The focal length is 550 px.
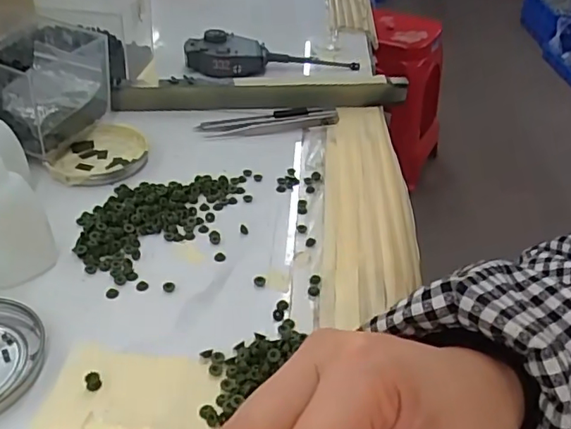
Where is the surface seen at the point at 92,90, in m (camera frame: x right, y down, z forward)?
(-0.163, -0.105, 0.466)

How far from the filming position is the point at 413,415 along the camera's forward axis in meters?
0.17

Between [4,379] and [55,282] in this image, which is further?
[55,282]

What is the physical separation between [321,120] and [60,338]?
0.981 ft

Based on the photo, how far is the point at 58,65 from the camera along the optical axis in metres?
0.47

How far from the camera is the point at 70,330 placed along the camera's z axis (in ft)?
1.00

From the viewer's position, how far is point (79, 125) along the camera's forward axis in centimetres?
49.0

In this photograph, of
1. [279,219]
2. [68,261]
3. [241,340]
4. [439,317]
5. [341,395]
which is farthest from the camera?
[279,219]

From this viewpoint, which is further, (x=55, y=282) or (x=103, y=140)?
(x=103, y=140)

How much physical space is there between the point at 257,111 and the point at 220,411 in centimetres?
32.2

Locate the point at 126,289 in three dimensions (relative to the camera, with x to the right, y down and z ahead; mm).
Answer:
(-96, 46, 334)

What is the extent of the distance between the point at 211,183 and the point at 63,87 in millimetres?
162

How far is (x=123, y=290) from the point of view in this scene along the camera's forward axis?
0.33 meters

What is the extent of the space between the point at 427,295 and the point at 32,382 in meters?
0.20

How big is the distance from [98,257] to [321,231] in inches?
5.88

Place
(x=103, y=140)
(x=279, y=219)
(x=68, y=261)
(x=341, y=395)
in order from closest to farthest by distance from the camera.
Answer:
1. (x=341, y=395)
2. (x=68, y=261)
3. (x=279, y=219)
4. (x=103, y=140)

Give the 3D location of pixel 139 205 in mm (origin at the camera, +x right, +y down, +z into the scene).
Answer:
(-103, -6, 389)

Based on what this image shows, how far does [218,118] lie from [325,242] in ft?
0.65

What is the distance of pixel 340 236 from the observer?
14.72 inches

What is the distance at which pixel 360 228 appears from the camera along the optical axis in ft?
1.25

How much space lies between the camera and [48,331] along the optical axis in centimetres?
30.1

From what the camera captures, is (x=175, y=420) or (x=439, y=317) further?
(x=175, y=420)

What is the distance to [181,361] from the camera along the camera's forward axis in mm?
295
